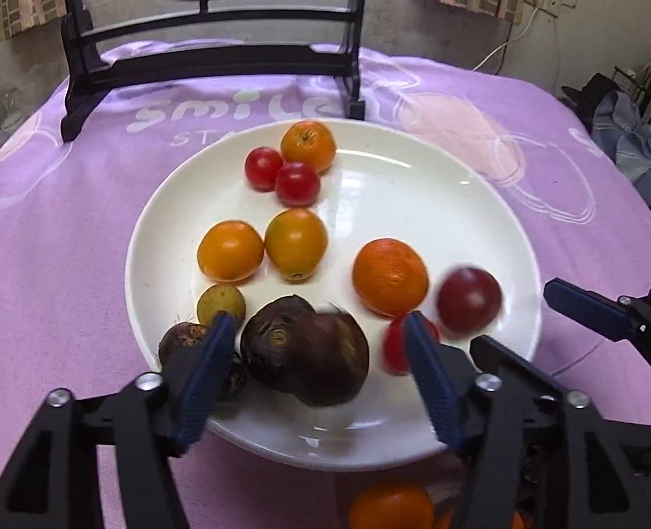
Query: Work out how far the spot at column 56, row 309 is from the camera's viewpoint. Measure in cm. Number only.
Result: 16.2
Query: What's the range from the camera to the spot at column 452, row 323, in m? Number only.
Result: 0.171
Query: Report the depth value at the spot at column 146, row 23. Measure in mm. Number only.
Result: 252
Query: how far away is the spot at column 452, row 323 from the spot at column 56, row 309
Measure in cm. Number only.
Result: 24.7
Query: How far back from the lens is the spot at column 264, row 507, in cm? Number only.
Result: 12.5
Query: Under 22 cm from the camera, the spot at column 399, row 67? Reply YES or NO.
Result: NO
